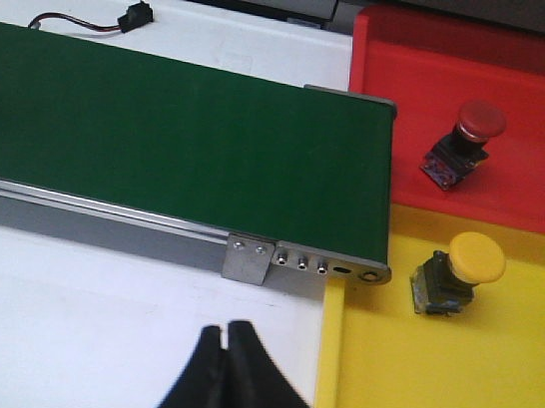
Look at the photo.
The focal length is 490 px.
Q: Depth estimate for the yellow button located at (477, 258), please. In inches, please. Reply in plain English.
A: I'd estimate 13.0 inches.
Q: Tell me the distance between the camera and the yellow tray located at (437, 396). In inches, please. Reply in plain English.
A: 14.1 inches, roughly.
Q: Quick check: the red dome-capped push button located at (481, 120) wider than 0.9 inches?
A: Yes.
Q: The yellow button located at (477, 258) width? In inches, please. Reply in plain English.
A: About 1.5 inches.
